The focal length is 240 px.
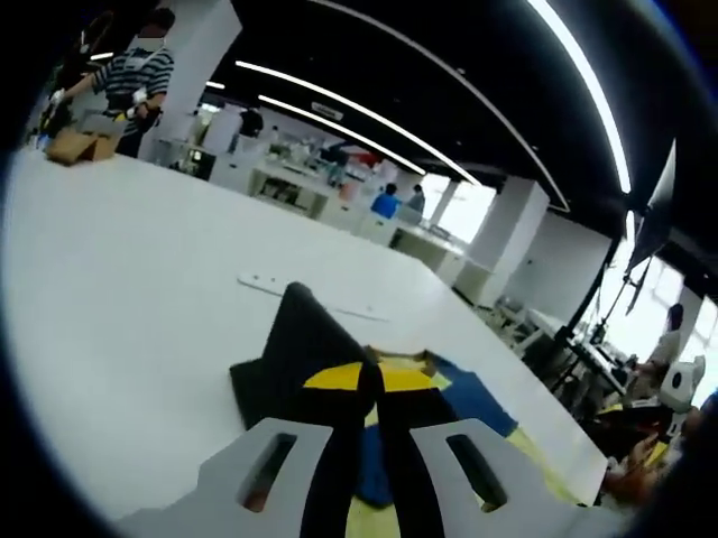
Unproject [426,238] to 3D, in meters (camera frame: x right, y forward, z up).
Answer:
(0.710, 2.853, 0.331)

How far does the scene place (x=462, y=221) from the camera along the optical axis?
524.3cm

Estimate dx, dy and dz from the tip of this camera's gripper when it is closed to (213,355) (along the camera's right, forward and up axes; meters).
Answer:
(-0.166, 0.080, -0.048)

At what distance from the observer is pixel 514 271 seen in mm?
3771

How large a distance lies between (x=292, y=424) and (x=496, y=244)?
4278mm

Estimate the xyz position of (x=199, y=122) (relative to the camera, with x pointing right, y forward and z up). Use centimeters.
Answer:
(-169.1, 159.2, 141.9)

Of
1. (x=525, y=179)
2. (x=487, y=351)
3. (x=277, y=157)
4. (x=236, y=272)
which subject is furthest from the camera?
(x=277, y=157)

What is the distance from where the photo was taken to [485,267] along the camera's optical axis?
3421 mm

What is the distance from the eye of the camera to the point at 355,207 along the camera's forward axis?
2.322 m

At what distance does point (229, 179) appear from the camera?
72.19 inches

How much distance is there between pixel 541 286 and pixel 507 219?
140.5 centimetres

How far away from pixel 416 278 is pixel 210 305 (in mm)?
702

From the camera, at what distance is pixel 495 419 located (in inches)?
11.30

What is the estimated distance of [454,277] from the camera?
3.152m

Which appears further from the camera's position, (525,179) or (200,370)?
(525,179)

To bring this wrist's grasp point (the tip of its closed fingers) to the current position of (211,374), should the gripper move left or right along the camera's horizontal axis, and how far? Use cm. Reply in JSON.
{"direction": "left", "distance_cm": 15.6}

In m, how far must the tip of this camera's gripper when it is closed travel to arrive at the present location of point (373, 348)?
0.249

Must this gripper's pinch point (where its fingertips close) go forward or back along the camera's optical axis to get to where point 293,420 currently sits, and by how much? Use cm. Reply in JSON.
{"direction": "back", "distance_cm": 5.8}

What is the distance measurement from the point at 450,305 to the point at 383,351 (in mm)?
460

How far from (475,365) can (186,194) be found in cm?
91.3

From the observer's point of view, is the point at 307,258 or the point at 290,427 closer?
the point at 290,427

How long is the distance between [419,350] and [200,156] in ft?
8.262

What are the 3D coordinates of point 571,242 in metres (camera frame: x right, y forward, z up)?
(3.739, 3.194, 0.414)

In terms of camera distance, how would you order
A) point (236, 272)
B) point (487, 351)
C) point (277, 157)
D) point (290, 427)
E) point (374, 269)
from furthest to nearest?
point (277, 157), point (374, 269), point (487, 351), point (236, 272), point (290, 427)

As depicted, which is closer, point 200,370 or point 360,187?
point 200,370

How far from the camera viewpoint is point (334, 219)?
2.302 m

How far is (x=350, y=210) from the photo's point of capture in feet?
7.586
